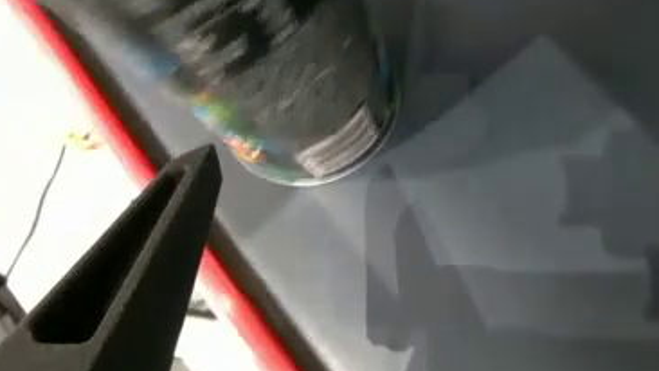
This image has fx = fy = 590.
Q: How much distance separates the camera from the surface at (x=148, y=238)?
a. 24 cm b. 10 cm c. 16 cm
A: b. 10 cm
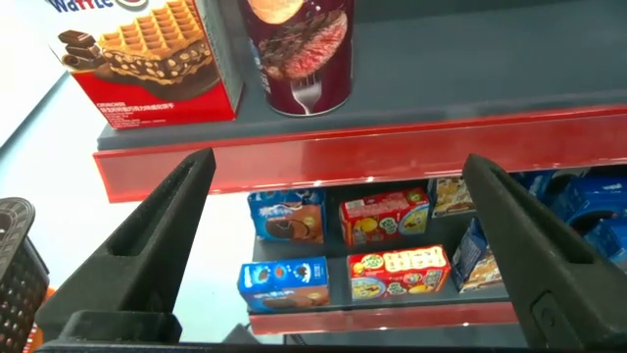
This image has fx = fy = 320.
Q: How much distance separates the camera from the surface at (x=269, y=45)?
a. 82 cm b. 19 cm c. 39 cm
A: b. 19 cm
